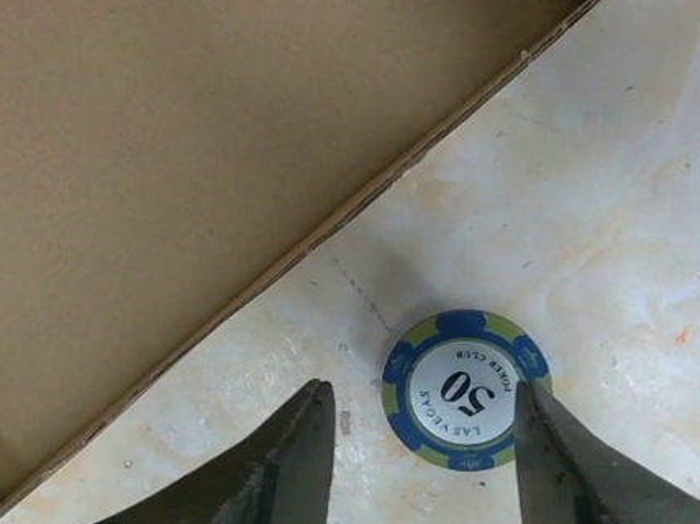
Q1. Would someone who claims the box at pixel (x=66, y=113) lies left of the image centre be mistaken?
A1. no

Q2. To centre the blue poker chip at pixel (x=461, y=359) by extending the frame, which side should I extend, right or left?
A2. right

